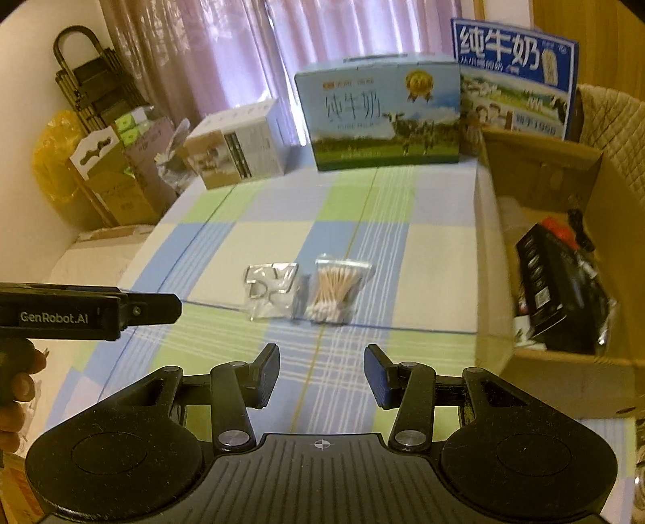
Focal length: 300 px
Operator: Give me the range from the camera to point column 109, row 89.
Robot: 48.3 inches
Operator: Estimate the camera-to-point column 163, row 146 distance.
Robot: 44.5 inches
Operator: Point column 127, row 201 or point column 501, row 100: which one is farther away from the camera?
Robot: point column 127, row 201
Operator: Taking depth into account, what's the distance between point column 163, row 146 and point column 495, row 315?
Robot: 55.1 inches
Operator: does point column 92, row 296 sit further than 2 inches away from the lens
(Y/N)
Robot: Y
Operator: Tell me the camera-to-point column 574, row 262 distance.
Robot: 9.8 inches
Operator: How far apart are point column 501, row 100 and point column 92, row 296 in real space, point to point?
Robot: 23.1 inches
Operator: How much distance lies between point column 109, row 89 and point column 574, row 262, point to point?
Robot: 86.1 inches
